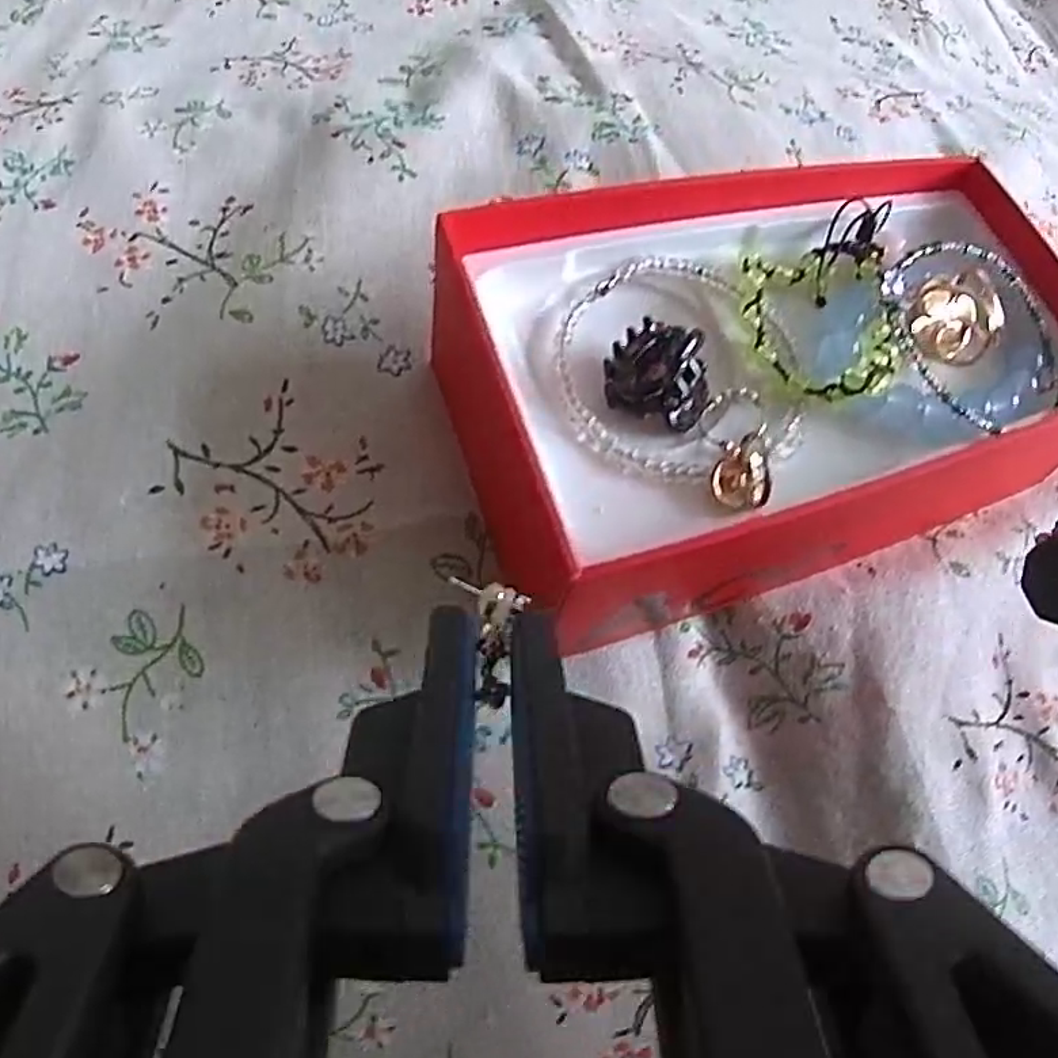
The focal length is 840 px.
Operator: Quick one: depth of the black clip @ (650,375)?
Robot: 182 mm
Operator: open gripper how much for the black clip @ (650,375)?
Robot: 25 mm
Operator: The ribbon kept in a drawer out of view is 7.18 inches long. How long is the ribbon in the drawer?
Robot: The ribbon in the drawer is 7.18 inches long.
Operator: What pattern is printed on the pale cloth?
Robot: Small flowers and leafy sprigs
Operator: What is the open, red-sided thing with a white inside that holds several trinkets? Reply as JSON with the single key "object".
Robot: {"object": "box"}
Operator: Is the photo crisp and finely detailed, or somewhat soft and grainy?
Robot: The photo is somewhat soft and grainy.
